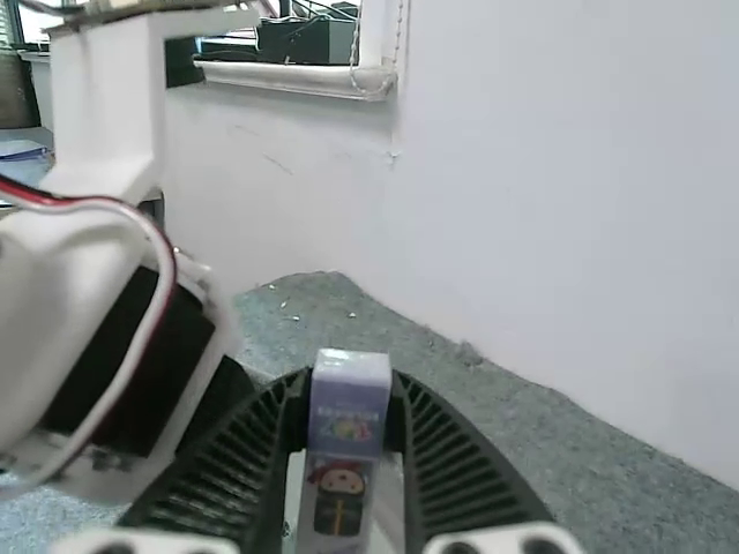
(1) What's the range from the camera to the point at [702, 281]?
Solution: 15.6 in.
(2) How far is the point at [229, 463] from where the picture was taken?
Solution: 3.6 in.
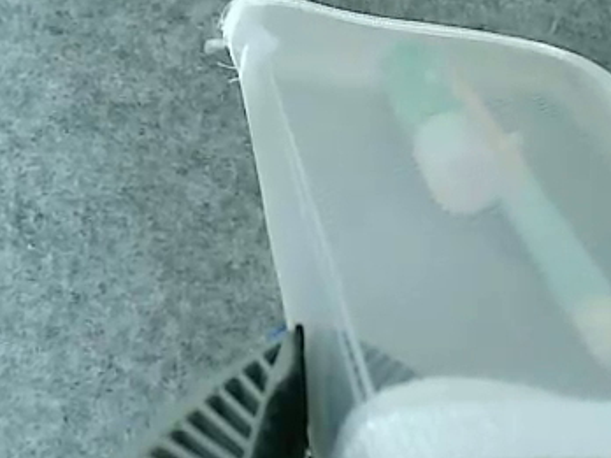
(3) What's the range from the camera to the point at [301, 358]?
Solution: 5.4 in.
(4) How far is the point at [60, 295] from where the picture was taken?
Solution: 10.2 in.
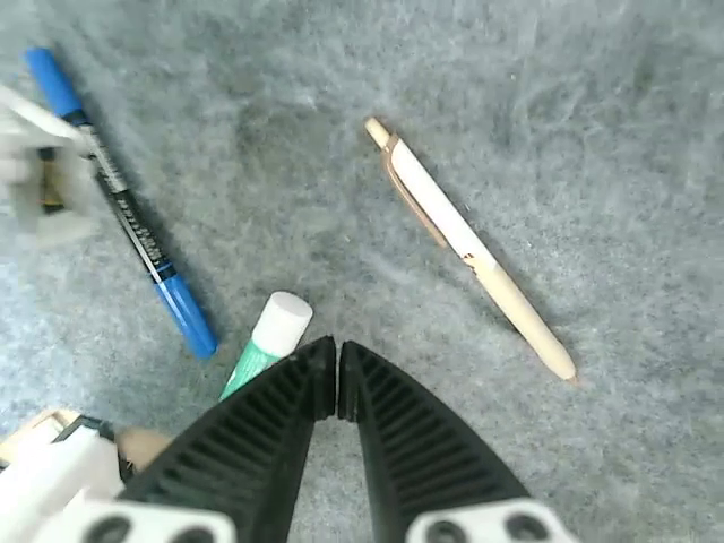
(5) What's the range from the camera to the point at [546, 519]?
Solution: 3.0 in.
(6) How far is the point at [232, 69] from where the picture was taken?
Solution: 7.7 in.
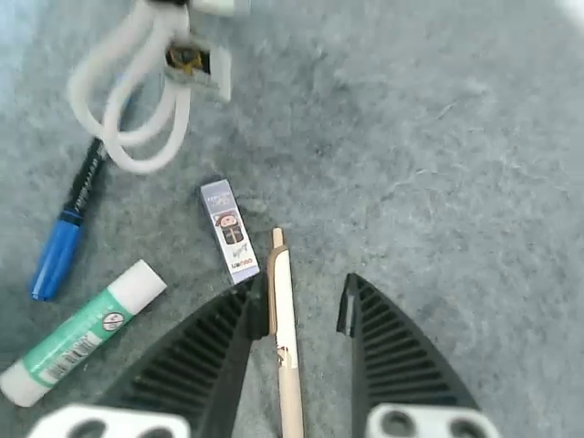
(7) What's the range from the camera to the point at [507, 371]?
Solution: 9.9 in.
(8) How far is the point at [130, 261] from where the picture was taken?
Solution: 8.9 in.
